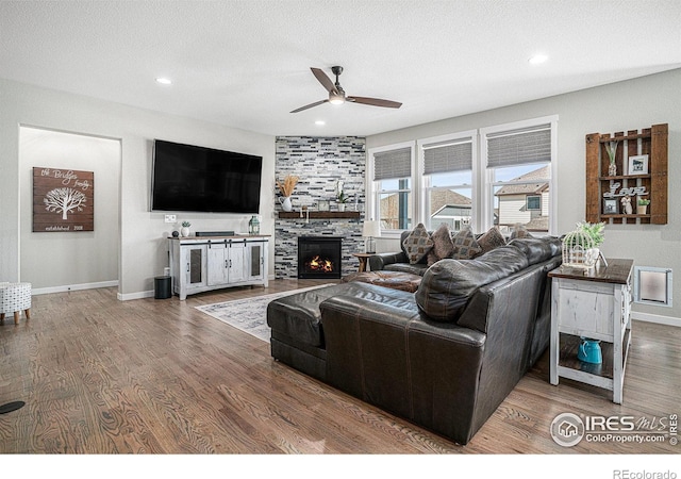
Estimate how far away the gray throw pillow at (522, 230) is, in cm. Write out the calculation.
Opposite edges: (510, 236), (531, 236)
Physical size ≈ 27.3 cm
Apparent size = 531 − 510 = 21 px
Focal length ≈ 340 px
Depth = focal length × physical size ÷ apparent size = 340 × 27.3 ÷ 21 = 442.0 cm
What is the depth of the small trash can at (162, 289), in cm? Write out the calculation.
Opposite edges: (163, 275), (163, 299)
Physical size ≈ 34.6 cm
Apparent size = 299 − 275 = 24 px
Depth = focal length × physical size ÷ apparent size = 340 × 34.6 ÷ 24 = 490.2 cm
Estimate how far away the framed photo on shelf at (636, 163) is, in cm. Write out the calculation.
Opposite edges: (627, 164), (648, 164)
Physical size ≈ 23.2 cm
Apparent size = 648 − 627 = 21 px
Depth = focal length × physical size ÷ apparent size = 340 × 23.2 ÷ 21 = 375.6 cm
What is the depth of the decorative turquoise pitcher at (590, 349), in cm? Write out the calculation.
Opposite edges: (590, 338), (590, 364)
Physical size ≈ 18.3 cm
Apparent size = 364 − 338 = 26 px
Depth = focal length × physical size ÷ apparent size = 340 × 18.3 ÷ 26 = 239.3 cm
